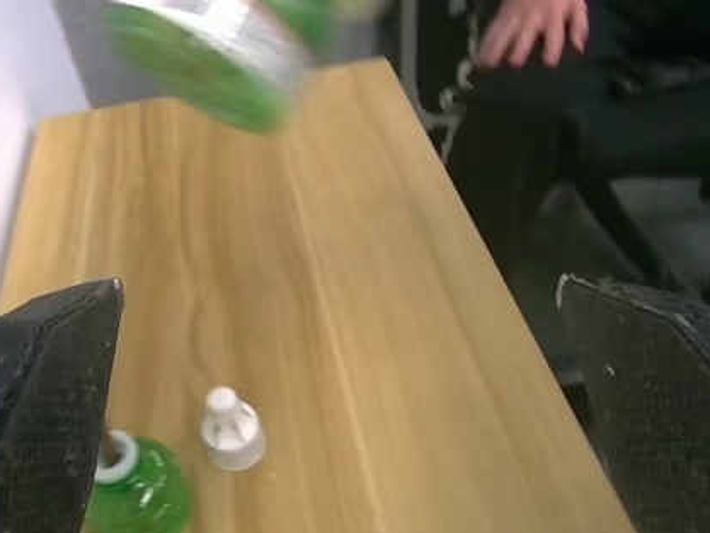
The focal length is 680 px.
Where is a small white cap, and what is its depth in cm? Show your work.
Position in the image: (232, 428)
Edge pixels: (203, 442), (257, 415)
Size in the image = √((257 − 203)² + (442 − 415)²) = 60 px
Real size ≈ 2.7 cm
Depth = focal length × real size / size in the image = 680 × 2.7 / 60 = 30.6 cm
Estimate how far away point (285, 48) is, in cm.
14.4
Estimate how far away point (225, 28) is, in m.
0.136
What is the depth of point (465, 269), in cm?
37.4
